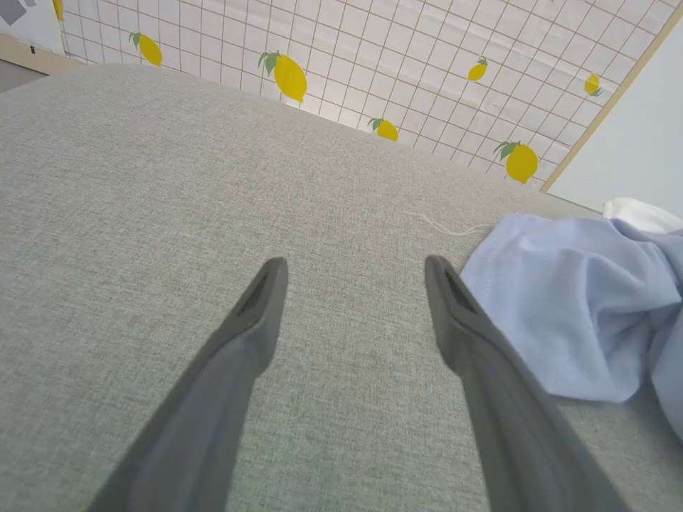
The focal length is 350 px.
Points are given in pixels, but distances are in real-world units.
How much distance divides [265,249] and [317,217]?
0.044 m

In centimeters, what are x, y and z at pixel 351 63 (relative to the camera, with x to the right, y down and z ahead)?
(2.3, -42.5, 74.2)

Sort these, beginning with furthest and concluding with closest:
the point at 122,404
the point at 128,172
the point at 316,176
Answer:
the point at 316,176 > the point at 128,172 > the point at 122,404

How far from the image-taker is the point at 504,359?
69 mm

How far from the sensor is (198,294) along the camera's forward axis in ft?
0.516

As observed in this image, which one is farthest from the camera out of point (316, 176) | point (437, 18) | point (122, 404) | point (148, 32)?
point (148, 32)

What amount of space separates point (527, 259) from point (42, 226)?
257 millimetres

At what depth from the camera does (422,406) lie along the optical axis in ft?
0.491

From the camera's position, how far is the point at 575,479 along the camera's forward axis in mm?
50

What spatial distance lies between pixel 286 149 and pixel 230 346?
0.218 m

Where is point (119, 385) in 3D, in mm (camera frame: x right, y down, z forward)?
(-80, 47, 125)

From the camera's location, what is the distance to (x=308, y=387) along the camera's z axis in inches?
5.60

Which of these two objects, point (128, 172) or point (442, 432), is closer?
point (442, 432)

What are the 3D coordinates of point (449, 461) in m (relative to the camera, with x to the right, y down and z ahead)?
(0.043, 0.081, 0.137)

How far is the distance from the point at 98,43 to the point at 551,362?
43.13 inches

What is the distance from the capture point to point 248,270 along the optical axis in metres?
0.173

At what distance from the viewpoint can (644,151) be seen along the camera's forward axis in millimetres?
937

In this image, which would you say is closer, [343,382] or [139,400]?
[139,400]

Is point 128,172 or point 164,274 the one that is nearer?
point 164,274

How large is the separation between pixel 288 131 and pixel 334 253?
14.8 centimetres

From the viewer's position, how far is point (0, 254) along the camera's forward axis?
14.8cm

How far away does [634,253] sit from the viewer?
185 millimetres

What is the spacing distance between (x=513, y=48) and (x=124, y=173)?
77.0 cm
